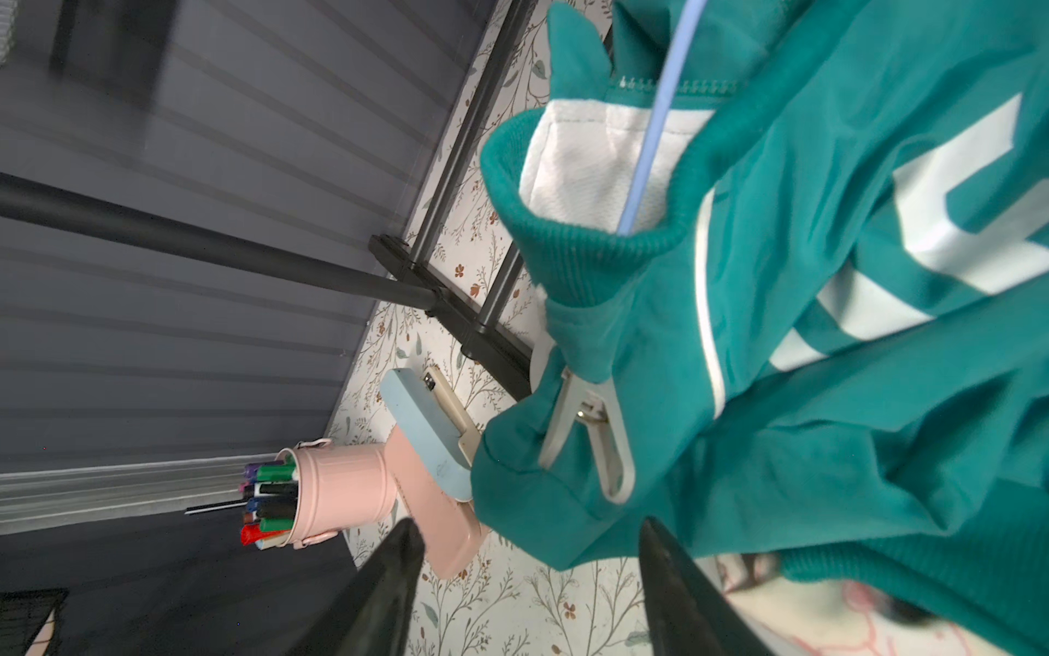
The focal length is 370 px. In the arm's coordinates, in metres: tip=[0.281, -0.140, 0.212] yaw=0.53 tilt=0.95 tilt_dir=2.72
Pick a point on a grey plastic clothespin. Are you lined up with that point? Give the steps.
Grey plastic clothespin: pixel (602, 420)
Where the gripper would land if lowered vertically: (612, 505)
Gap right in the image ≈ 0.005 m (measured in the arm's xy plane; from this camera angle, the point appears left of the landing spot)
Gap up in the image ≈ 0.028 m
Image right, in the arm's axes = (cos(yaw), sin(yaw)) = (cos(0.53), sin(0.53)) = (0.863, 0.506)
Image up, in the arm's axes = (-sin(yaw), cos(yaw)) = (-0.506, 0.863)
Move = gap right · image right + gap up · image up = 0.005 · (0.863, 0.506) + 0.028 · (-0.506, 0.863) = (-0.010, 0.027) m
Target = tip + move = (0.281, -0.140) + (-0.010, 0.027) = (0.271, -0.113) m
Distance to move = √((-0.010)² + 0.027²) = 0.029 m
Lined up (within 0.02 m)? 0.029 ≥ 0.02, so no
